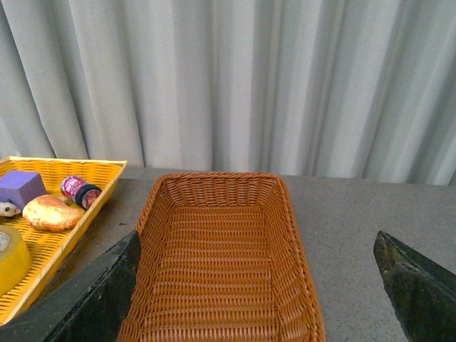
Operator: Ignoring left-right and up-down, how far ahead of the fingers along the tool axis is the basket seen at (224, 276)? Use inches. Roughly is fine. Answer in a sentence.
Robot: Ignoring sideways offset, the basket seen at (224, 276) is ahead of the fingertips along the gripper's pointing direction by 8 in.
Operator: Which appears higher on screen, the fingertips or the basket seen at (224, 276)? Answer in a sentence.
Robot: The fingertips are higher in the picture.
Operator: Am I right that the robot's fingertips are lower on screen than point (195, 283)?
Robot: No.
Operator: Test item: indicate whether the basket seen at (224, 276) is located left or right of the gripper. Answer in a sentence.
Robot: To center on the basket seen at (224, 276), the arm must translate left.
